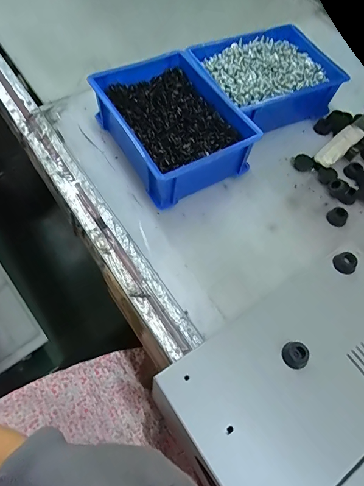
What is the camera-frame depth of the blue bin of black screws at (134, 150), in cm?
45.6
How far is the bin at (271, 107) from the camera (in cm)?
51.6
